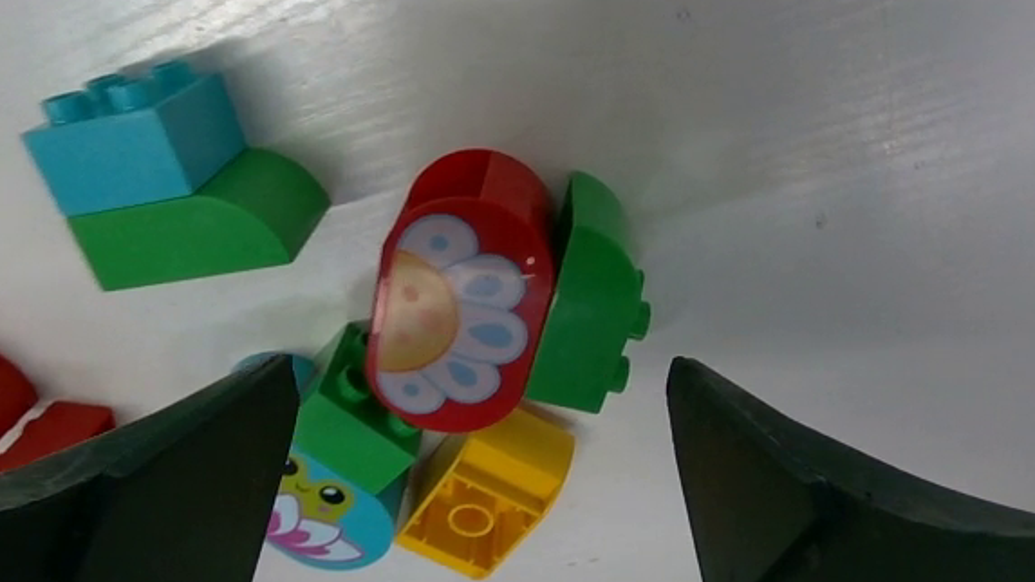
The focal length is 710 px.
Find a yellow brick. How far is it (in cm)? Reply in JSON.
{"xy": [488, 490], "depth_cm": 19.6}
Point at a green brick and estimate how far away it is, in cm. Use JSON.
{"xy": [591, 302], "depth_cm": 15.4}
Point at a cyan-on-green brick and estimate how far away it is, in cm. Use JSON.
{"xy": [165, 190], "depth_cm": 14.9}
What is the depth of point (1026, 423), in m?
0.203
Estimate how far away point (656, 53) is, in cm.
15.9
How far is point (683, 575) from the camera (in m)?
0.243
